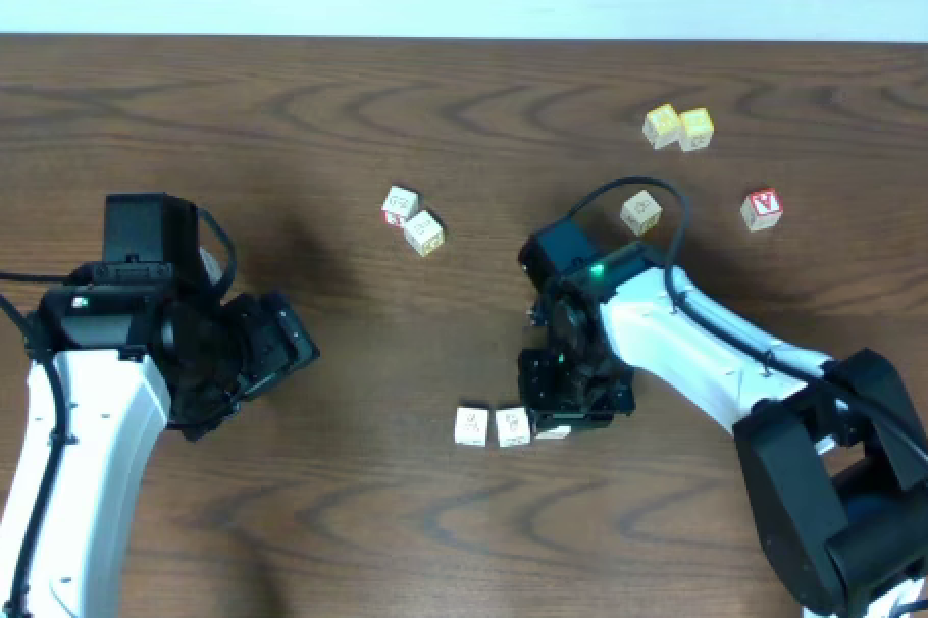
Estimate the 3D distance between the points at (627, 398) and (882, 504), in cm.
34.9
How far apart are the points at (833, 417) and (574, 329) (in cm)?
21.1
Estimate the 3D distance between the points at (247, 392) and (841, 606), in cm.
43.9
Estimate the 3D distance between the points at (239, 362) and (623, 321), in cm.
28.1
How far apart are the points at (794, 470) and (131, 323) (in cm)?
37.3
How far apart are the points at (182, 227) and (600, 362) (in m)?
0.34
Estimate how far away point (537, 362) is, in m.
0.84
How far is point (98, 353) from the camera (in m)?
0.51
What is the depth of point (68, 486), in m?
0.46
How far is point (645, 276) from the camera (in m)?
0.66
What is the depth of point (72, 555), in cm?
43.8
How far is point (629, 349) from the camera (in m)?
0.66
